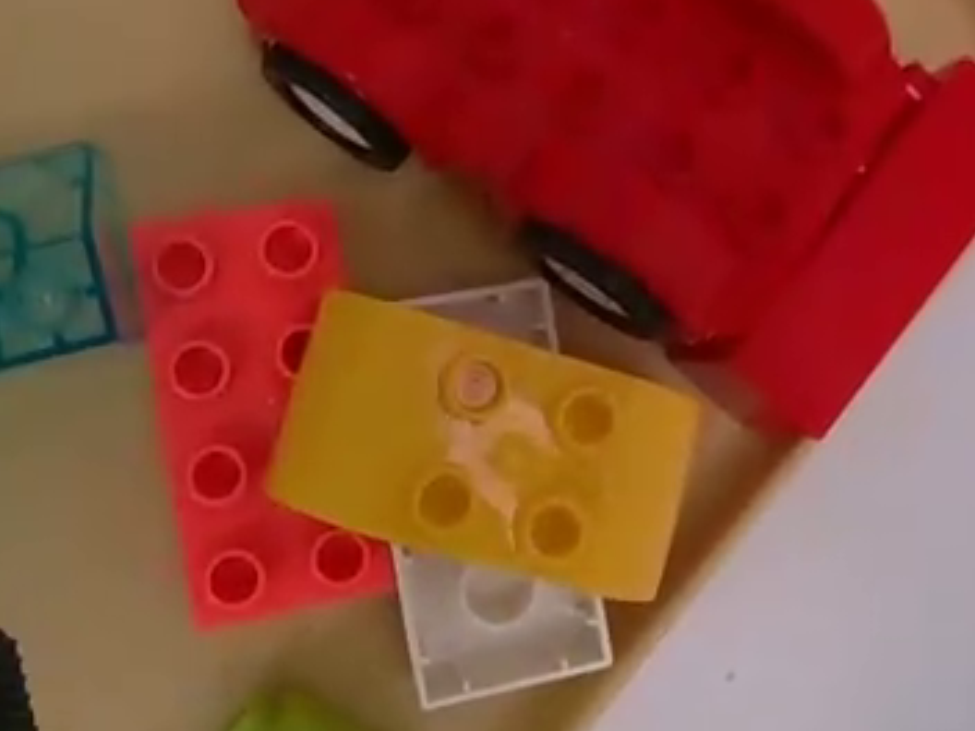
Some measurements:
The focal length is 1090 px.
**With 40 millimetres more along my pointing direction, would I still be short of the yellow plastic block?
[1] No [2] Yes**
[2] Yes

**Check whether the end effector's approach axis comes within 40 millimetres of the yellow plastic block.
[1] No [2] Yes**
[2] Yes

